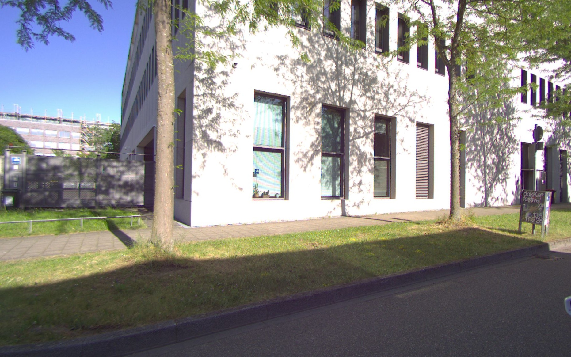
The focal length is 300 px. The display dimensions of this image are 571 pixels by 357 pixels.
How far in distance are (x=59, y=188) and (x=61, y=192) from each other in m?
0.22

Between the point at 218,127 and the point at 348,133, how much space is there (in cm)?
574

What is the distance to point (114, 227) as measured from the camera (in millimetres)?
8009

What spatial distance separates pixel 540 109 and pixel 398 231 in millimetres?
18011

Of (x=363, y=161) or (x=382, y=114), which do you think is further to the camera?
(x=382, y=114)

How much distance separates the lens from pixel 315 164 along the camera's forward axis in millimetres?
12068

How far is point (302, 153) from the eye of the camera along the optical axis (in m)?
11.7

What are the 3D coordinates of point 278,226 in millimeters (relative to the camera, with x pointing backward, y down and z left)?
(-8857, 1351, 213)

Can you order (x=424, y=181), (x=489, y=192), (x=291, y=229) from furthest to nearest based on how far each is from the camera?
(x=489, y=192), (x=424, y=181), (x=291, y=229)

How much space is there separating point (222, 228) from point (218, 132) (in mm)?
3336

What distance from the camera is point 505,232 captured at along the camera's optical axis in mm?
8174

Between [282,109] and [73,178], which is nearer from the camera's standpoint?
[282,109]

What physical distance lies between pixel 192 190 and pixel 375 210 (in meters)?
8.00

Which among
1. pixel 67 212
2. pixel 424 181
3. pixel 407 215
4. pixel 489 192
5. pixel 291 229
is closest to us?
pixel 291 229

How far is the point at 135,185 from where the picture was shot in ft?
46.8

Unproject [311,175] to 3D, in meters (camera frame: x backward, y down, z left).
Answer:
(-11.96, -0.13, -1.03)

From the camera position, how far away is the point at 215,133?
995 centimetres

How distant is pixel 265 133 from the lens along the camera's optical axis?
225ft

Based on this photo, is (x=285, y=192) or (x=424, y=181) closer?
(x=285, y=192)

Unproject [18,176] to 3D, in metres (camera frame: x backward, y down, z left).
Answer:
(-12.10, -0.08, 10.66)

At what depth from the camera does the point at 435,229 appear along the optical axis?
8257 millimetres

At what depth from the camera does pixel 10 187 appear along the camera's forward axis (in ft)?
37.2

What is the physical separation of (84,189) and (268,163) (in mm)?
34079
